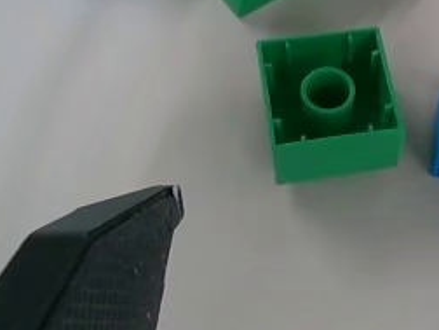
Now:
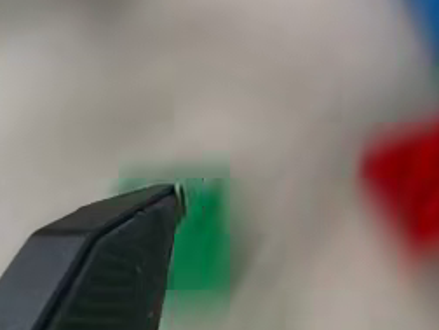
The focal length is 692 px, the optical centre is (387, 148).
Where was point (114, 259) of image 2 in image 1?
on the gripper
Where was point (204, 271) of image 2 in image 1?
out of view
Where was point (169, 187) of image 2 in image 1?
on the gripper
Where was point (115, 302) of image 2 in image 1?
on the gripper
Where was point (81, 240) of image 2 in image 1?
on the gripper
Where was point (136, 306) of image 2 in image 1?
on the gripper
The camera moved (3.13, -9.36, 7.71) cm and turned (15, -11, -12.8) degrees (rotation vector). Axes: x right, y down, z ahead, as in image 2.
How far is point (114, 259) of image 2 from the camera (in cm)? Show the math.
Match in image 1: it moves with the camera, so can't triangulate
Estimated depth ~ 7.6 cm
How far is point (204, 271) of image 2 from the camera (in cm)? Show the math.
Match in image 1: out of view, so can't triangulate
Estimated depth ~ 19.9 cm
